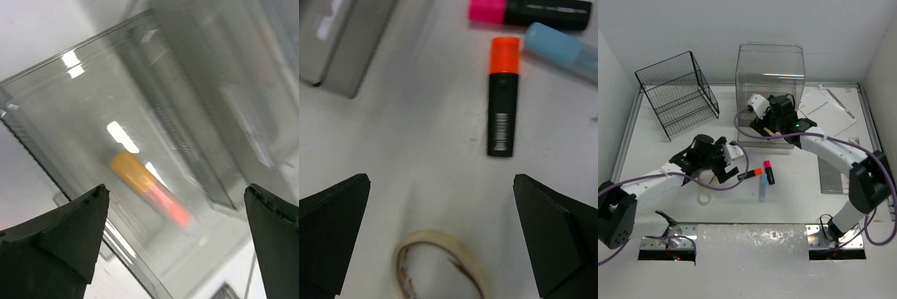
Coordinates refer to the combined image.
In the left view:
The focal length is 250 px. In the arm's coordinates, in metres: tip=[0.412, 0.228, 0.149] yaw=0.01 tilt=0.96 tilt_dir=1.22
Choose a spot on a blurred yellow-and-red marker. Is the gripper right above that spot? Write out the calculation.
Blurred yellow-and-red marker: at (152, 190)
Going straight down, the gripper lands at: (131, 179)
Error right in the picture ≈ 0.022 m
Error up in the picture ≈ -0.012 m
Picture right, in the arm's axes = (cos(yaw), sin(yaw)) = (cos(0.01), sin(0.01)) = (1.000, 0.010)
Picture up, in the arm's axes = (-sin(yaw), cos(yaw)) = (-0.010, 1.000)
Move = error right × picture right + error up × picture up = 0.022 × (1.000, 0.010) + (-0.012) × (-0.010, 1.000) = (0.022, -0.012) m
Target = tip + move = (0.412, 0.228) + (0.022, -0.012) = (0.434, 0.216) m
Length of the move = √(0.022² + (-0.012)²) = 0.025 m
Lined up (within 0.02 m)? 0.025 ≥ 0.02, so no
